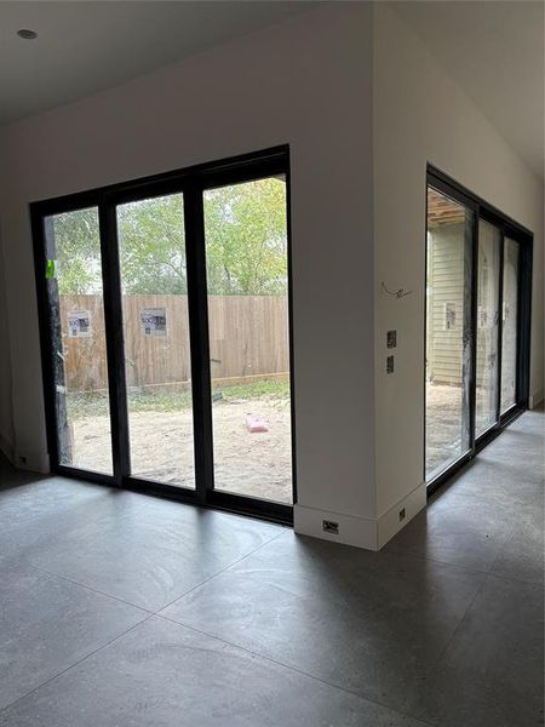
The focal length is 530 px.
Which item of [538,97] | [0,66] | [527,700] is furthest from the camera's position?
[538,97]

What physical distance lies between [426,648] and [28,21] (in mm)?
3603

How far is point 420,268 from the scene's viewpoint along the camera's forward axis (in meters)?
3.38

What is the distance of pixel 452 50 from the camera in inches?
129

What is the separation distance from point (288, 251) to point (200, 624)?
201 cm

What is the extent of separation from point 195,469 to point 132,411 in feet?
2.44

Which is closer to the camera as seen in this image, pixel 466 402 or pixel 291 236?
pixel 291 236

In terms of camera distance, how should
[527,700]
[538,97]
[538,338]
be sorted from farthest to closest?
[538,338] → [538,97] → [527,700]

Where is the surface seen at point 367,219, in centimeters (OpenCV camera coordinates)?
(50, -75, 275)

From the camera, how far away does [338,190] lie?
2.82 metres

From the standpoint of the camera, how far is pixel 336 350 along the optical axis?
9.59 ft

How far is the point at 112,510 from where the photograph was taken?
143 inches

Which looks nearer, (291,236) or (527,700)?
(527,700)

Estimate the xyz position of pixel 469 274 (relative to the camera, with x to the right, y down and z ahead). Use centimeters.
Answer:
(167, -76, 446)

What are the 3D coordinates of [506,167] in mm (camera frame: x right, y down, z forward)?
(2375, -1982, 5324)

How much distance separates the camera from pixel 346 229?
2.81m

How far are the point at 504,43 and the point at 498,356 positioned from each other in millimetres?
3210

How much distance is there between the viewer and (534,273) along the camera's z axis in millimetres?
6711

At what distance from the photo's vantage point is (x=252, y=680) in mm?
1911

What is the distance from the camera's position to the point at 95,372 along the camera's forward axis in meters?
4.18

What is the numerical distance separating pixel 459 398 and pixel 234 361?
2.10 m

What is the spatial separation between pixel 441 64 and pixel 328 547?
10.3 ft

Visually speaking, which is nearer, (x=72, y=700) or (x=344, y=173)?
(x=72, y=700)
